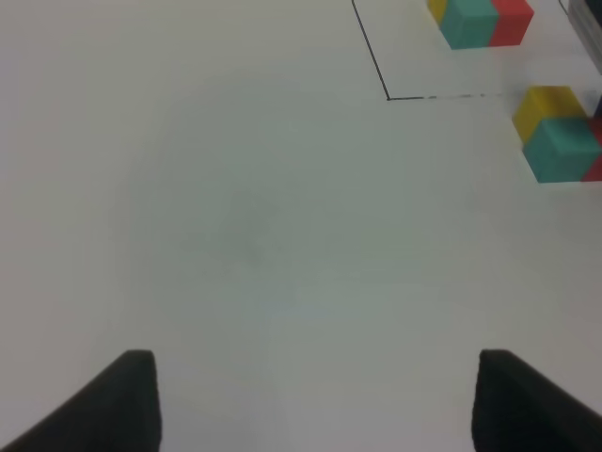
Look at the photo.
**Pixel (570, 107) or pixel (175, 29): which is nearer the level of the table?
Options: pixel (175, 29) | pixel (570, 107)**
pixel (175, 29)

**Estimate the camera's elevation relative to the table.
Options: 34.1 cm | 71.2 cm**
34.1 cm

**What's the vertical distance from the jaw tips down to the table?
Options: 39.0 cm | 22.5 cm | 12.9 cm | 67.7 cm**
22.5 cm

